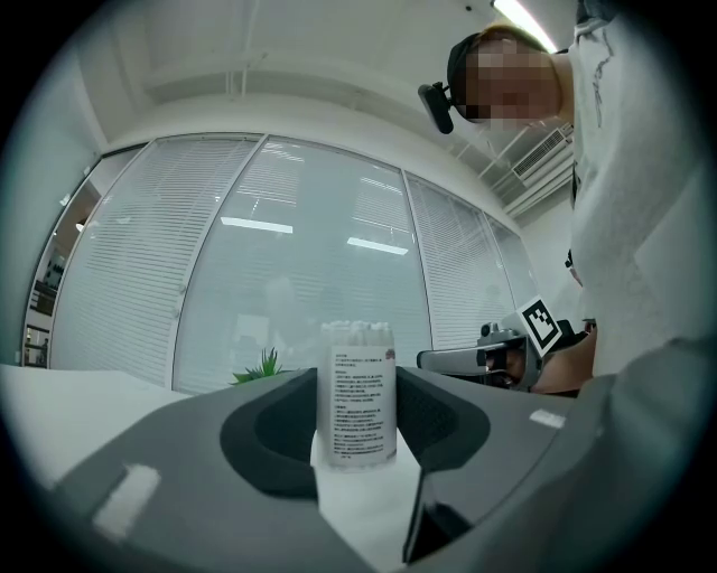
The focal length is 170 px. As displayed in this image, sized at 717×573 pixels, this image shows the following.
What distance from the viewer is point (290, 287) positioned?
63.5 cm

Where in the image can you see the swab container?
(356, 392)

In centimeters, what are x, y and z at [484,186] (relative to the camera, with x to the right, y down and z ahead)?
(182.3, -143.9, 190.4)

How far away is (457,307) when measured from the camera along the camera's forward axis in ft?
2.93

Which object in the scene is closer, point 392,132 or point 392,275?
point 392,275

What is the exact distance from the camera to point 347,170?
984 mm

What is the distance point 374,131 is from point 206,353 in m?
2.11

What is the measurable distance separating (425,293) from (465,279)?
40.3cm

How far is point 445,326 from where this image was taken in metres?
0.82

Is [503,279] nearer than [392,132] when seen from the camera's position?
Yes

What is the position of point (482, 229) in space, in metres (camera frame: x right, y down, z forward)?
(1.185, -0.534, 1.368)

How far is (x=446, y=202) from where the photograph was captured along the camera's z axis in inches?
50.50

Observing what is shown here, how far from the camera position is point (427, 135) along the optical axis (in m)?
1.69

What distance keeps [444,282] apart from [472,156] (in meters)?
2.31

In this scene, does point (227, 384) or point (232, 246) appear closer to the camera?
point (227, 384)

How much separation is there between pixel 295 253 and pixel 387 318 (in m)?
0.48

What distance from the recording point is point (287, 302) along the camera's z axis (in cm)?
61.1

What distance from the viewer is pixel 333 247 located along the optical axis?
754 mm
